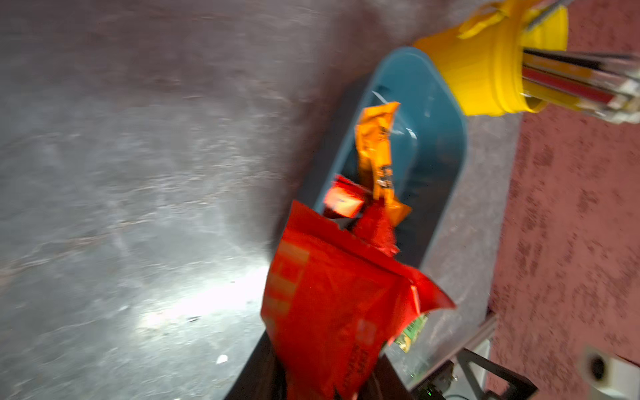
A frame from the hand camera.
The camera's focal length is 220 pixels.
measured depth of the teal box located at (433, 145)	0.280 m
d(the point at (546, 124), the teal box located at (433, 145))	0.400 m
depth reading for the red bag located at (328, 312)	0.062 m
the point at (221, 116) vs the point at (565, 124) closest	the point at (221, 116)
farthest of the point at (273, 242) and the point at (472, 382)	the point at (472, 382)
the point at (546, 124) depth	0.473 m
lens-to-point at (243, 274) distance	0.218 m
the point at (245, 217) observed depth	0.209 m
